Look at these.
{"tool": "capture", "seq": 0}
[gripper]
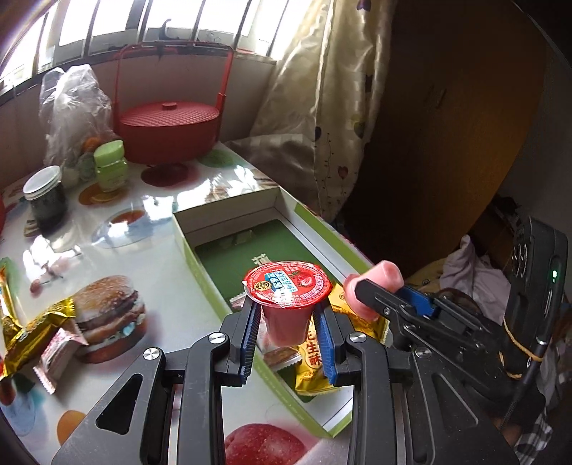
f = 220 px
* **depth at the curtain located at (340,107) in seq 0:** 542 mm
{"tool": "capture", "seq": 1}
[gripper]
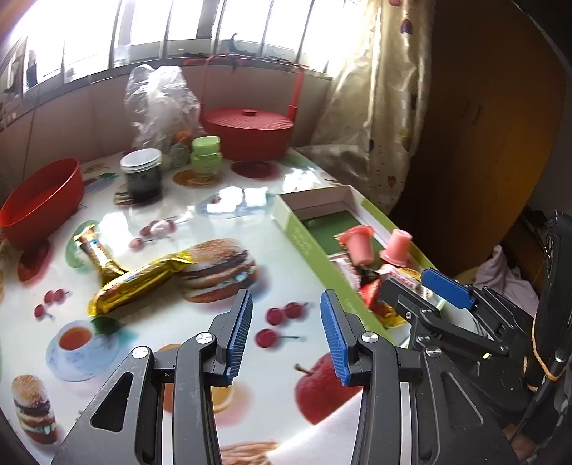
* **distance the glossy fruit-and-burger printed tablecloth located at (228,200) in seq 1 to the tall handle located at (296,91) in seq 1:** 349 mm
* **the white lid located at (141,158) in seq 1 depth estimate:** 273 mm
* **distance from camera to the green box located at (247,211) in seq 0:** 274 mm
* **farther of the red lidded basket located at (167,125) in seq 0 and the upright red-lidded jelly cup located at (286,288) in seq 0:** the red lidded basket
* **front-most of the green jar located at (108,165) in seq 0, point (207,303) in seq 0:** point (207,303) in seq 0
